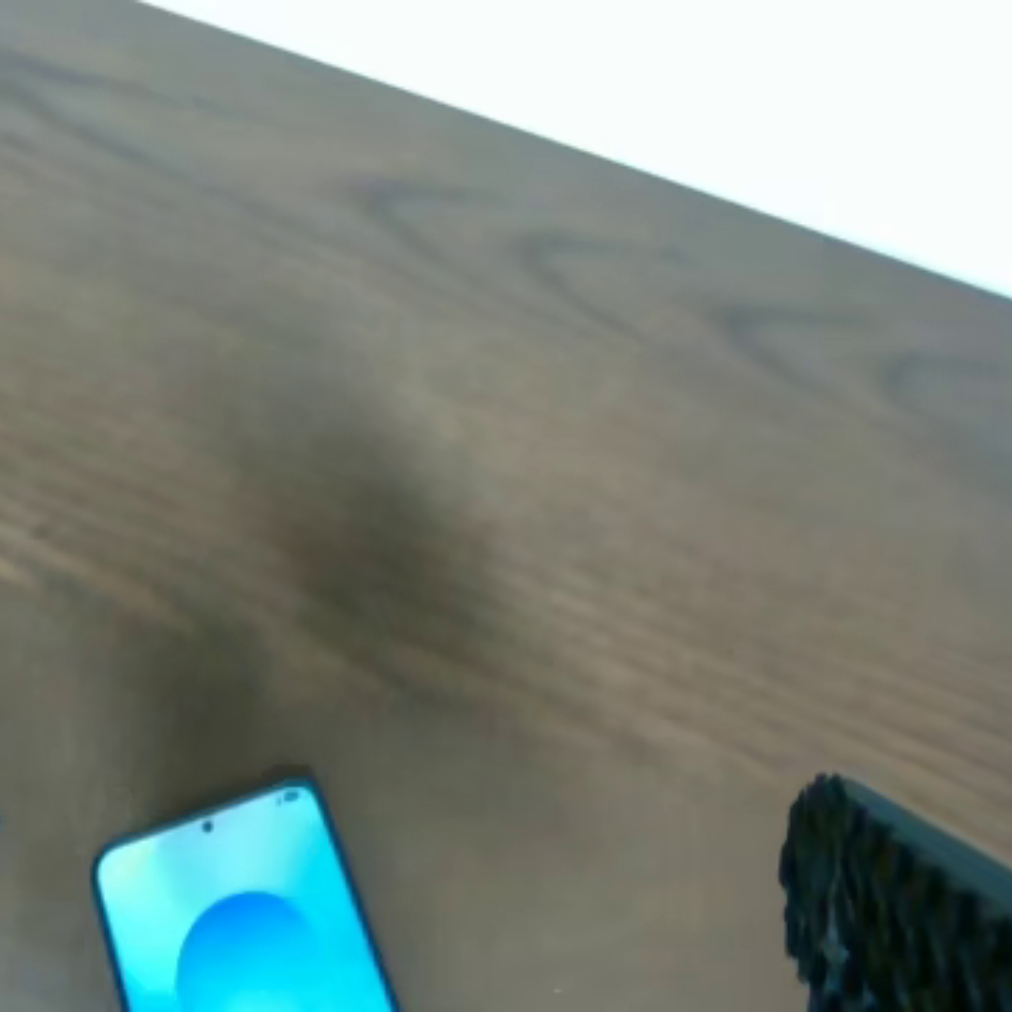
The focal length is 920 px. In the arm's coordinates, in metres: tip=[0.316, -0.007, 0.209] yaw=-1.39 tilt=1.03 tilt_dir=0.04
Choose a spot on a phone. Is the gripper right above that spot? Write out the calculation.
Phone: pixel (240, 937)
Where the gripper would land: (217, 987)
Offset right in the picture ≈ 0.006 m
Offset up in the picture ≈ 0.013 m
Picture right, in the arm's axes = (cos(yaw), sin(yaw)) = (cos(-1.39), sin(-1.39)) = (0.180, -0.984)
Picture up, in the arm's axes = (-sin(yaw), cos(yaw)) = (0.984, 0.180)
Move = offset right * picture right + offset up * picture up = 0.006 * (0.180, -0.984) + 0.013 * (0.984, 0.180) = (0.014, -0.004) m
Target = tip + move = (0.316, -0.007) + (0.014, -0.004) = (0.330, -0.011) m
Distance to move = sqrt(0.014^2 + (-0.004)^2) = 0.015 m
Lined up (within 0.02 m)? 0.015 < 0.02, so yes
